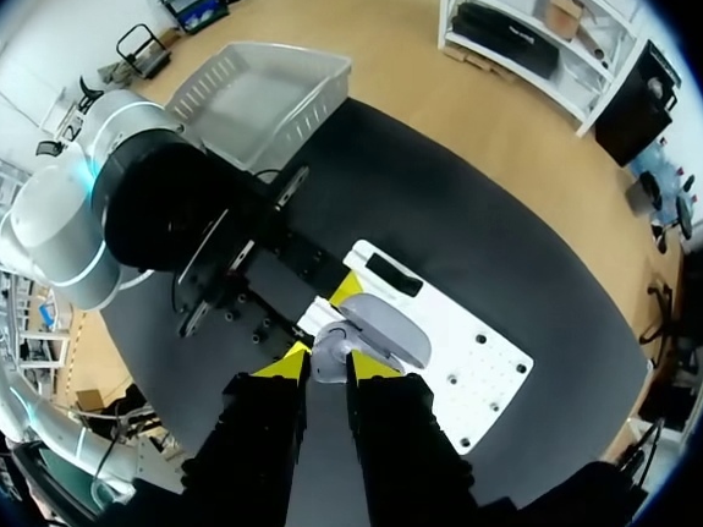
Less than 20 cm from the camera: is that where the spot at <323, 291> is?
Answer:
Yes
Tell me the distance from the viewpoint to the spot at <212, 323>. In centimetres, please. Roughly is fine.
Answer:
About 33 cm
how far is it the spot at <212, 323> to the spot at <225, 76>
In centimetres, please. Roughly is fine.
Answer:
About 52 cm
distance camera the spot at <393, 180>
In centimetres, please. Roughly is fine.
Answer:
About 34 cm
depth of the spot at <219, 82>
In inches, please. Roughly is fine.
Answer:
About 16 in
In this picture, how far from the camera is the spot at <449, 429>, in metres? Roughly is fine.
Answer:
About 0.27 m
